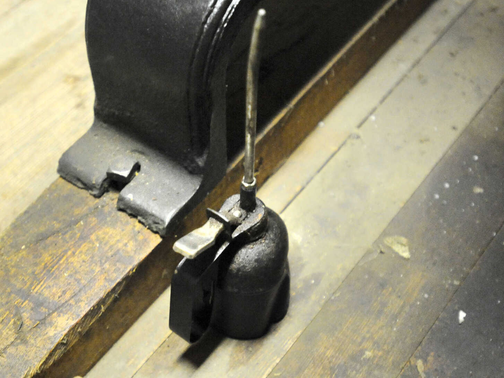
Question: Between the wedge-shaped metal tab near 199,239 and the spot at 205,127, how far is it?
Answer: approximately 10.4 cm

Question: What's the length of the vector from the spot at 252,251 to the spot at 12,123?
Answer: approximately 33.3 cm

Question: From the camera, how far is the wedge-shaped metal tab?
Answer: approximately 65.8 cm

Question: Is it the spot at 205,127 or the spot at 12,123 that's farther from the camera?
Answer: the spot at 12,123

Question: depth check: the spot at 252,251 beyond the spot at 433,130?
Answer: no

